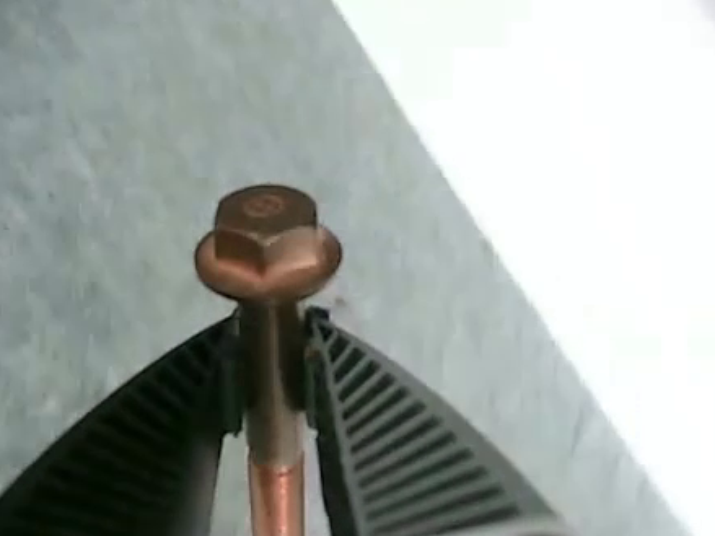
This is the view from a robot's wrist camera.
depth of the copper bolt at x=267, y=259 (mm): 98
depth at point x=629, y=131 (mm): 461
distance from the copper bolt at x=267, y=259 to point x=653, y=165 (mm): 414
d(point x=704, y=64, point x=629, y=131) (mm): 58
